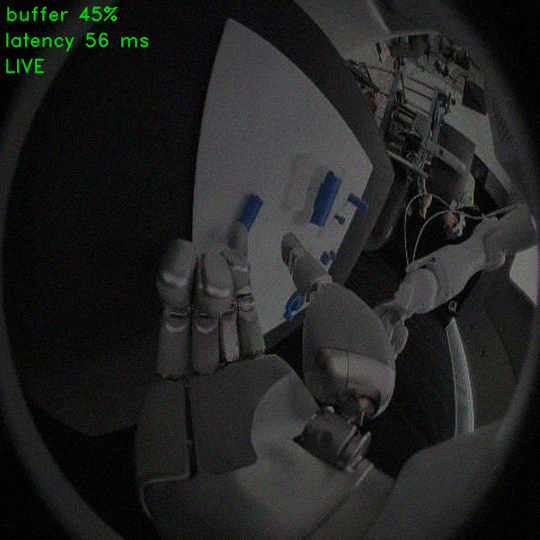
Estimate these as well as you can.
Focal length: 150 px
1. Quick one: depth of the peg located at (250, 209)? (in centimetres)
I'd say 13.8 centimetres.
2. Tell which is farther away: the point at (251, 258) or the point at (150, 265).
The point at (251, 258) is the more distant one.
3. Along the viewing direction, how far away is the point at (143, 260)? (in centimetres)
Close to 11.0 centimetres.
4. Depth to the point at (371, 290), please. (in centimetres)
Roughly 160.7 centimetres.
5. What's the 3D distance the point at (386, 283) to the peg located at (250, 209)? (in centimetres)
About 240.4 centimetres, straight-line.
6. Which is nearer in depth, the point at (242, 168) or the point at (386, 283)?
That's the point at (242, 168).
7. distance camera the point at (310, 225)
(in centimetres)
About 23.7 centimetres.
